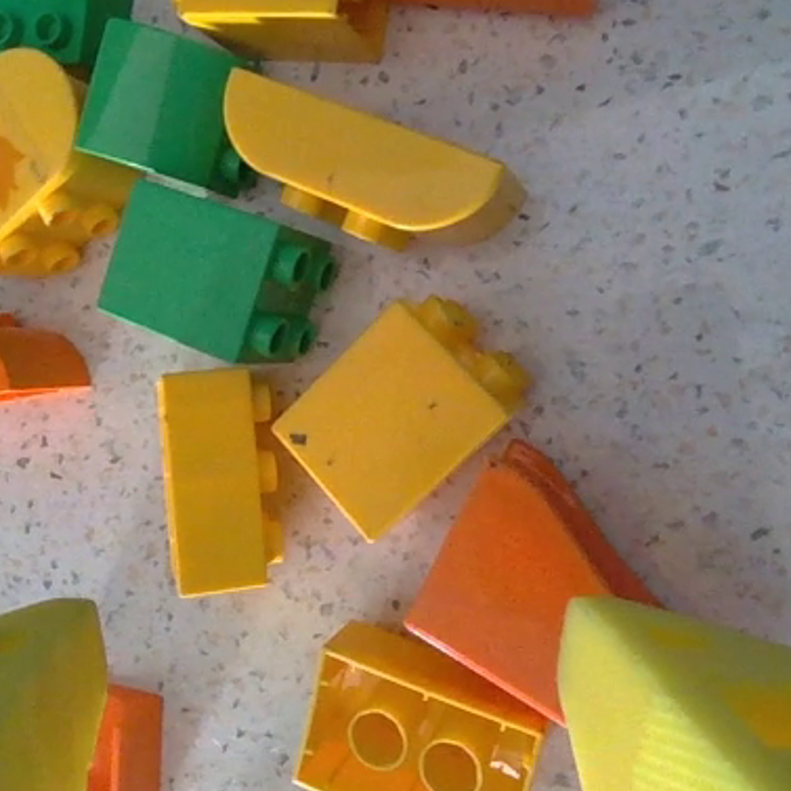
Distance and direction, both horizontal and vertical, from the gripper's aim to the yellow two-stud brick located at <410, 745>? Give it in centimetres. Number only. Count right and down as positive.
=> 1.8, 7.9
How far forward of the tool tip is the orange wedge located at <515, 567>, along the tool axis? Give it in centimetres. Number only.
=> 4.9
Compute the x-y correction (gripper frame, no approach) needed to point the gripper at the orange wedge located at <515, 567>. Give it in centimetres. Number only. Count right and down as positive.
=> 3.5, 3.4
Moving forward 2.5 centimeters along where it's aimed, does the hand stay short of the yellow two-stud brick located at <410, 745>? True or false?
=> True
